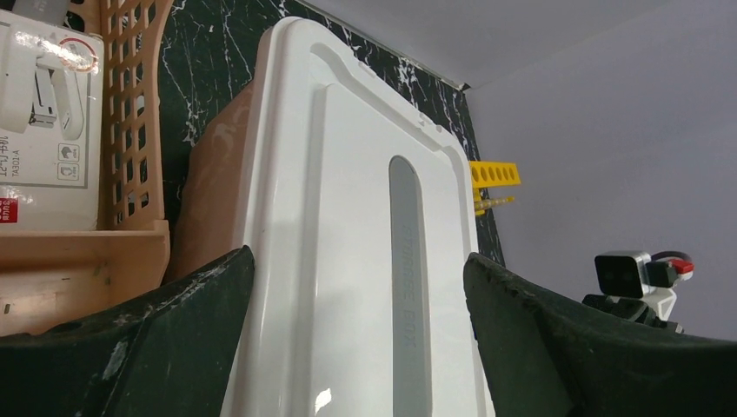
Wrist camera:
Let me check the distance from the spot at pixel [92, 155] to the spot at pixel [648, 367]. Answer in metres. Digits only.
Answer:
0.25
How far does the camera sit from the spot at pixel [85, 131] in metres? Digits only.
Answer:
0.20
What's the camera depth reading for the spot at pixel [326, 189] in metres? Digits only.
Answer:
0.20
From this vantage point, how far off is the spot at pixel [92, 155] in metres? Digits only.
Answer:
0.21
